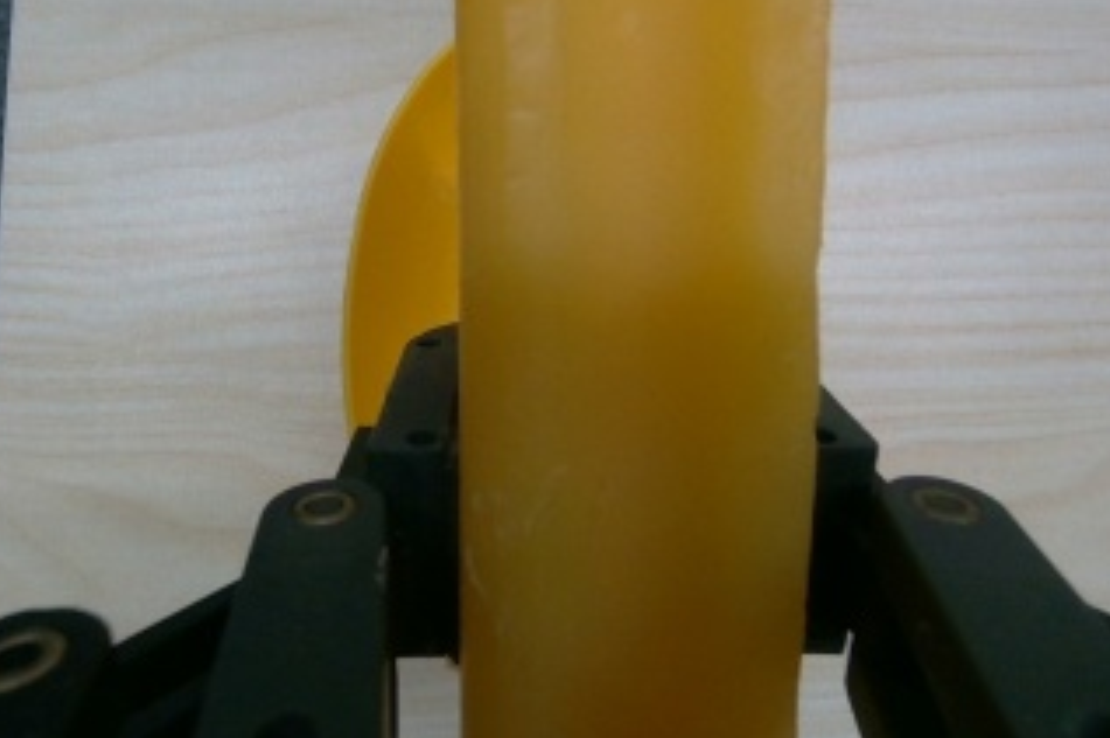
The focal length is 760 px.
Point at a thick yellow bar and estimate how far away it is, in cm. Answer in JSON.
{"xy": [646, 12], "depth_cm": 5.9}
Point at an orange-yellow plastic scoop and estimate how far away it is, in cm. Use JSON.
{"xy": [379, 327], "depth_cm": 13.2}
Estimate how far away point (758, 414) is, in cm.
6.6
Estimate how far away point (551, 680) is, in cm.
6.8
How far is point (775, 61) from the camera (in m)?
0.062
